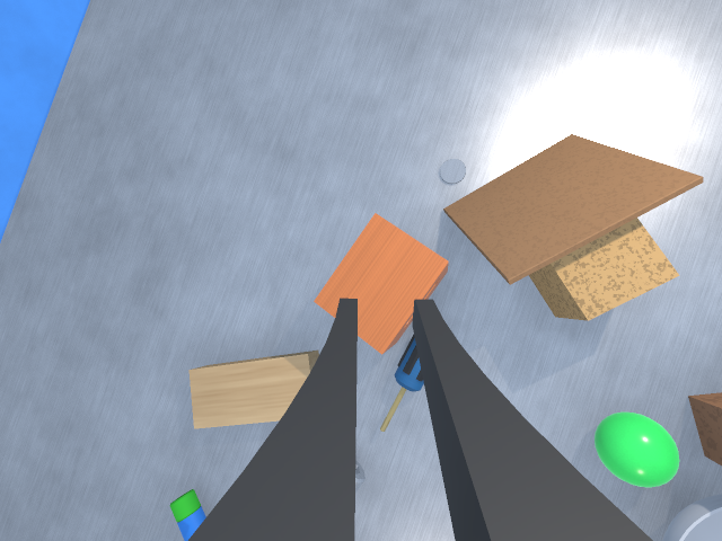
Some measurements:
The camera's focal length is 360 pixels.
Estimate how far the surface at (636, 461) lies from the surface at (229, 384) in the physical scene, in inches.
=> 10.3 in
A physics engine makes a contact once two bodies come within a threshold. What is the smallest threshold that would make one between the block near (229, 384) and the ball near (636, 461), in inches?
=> 7.0 in
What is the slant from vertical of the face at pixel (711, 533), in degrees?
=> 90°
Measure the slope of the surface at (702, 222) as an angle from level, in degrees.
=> 0°
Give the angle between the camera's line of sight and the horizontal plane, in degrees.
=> 76°
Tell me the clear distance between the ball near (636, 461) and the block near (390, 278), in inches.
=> 5.1 in
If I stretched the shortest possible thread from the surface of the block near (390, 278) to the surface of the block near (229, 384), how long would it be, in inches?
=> 1.6 in
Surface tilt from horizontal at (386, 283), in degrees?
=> 0°
